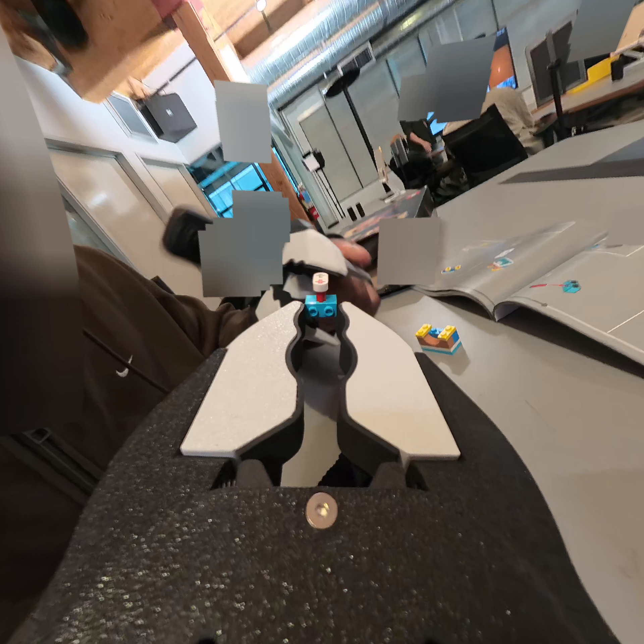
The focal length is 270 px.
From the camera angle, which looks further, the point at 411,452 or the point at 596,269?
the point at 596,269

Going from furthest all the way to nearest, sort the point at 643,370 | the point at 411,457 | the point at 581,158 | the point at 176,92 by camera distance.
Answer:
the point at 176,92, the point at 581,158, the point at 643,370, the point at 411,457

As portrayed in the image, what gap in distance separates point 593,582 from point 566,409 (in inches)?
3.23

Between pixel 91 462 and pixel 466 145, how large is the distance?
241.2 cm

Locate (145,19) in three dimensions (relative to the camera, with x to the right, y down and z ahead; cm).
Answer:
(-150.4, -256.8, 229.7)

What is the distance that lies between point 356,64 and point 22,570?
6.86 metres

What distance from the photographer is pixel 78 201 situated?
2045mm

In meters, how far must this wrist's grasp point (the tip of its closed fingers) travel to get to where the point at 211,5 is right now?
4.64

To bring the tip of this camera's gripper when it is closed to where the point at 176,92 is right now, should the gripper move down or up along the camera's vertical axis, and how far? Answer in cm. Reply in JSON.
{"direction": "up", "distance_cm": 295.8}

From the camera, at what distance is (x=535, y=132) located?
67.31 inches

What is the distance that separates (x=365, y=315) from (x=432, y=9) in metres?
7.19

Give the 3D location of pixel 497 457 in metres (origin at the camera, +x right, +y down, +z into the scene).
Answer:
(0.042, 0.032, 0.064)

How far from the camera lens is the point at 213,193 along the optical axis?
4.41m

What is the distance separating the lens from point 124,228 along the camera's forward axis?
2.46 metres

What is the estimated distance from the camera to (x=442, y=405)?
0.250 feet

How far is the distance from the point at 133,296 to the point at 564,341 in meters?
0.41

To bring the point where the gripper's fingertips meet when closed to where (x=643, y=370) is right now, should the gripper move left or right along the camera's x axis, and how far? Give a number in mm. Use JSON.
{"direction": "right", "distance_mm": 181}

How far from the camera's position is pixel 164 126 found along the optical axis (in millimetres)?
3371

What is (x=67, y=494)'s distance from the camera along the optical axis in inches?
7.44

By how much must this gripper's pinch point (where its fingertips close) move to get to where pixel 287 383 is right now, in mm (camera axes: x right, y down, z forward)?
(-10, 27, -63)

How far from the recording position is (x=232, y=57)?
128.24 inches

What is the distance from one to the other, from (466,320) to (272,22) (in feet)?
17.64

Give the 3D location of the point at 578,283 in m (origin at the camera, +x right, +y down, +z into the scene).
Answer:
(0.182, -0.027, 0.191)

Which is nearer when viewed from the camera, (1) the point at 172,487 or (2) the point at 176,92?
(1) the point at 172,487

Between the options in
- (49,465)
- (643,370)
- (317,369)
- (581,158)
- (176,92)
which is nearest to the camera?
(643,370)

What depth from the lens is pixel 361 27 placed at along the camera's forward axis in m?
3.81

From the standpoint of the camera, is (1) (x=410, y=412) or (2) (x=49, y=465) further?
(2) (x=49, y=465)
